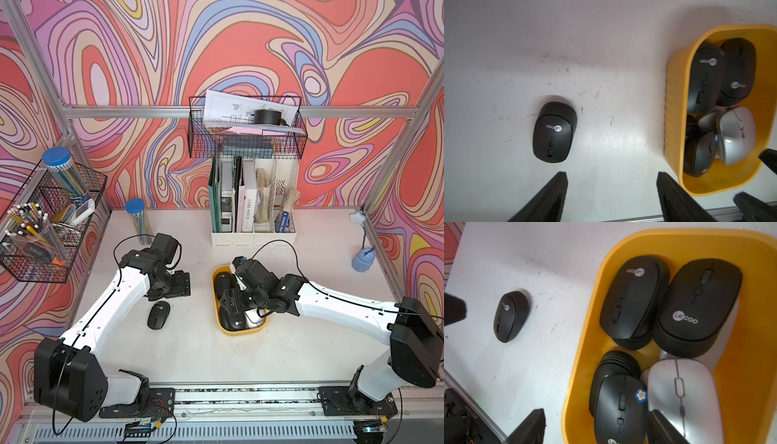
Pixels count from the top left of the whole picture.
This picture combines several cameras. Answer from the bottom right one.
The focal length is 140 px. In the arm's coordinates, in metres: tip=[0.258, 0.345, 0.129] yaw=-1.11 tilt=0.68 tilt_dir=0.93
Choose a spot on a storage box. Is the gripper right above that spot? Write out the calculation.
Storage box: at (765, 298)
Going straight down, the gripper lands at: (619, 396)
Gap right in the image ≈ 0.129 m
Gap up in the image ≈ 0.087 m
Image right, in the arm's axes = (cos(yaw), sin(yaw)) = (cos(-1.11), sin(-1.11)) = (0.445, -0.896)
Image up, in the arm's axes = (-sin(yaw), cos(yaw)) = (0.896, 0.445)
Move = gap right × image right + gap up × image up = 0.129 × (0.445, -0.896) + 0.087 × (0.896, 0.445) = (0.135, -0.077) m
Target = tip + move = (0.258, 0.345) + (0.135, -0.077) = (0.393, 0.268) m
Distance to move = √(0.135² + (-0.077)²) = 0.155 m
Lined up (within 0.02 m)? 0.155 ≥ 0.02, so no
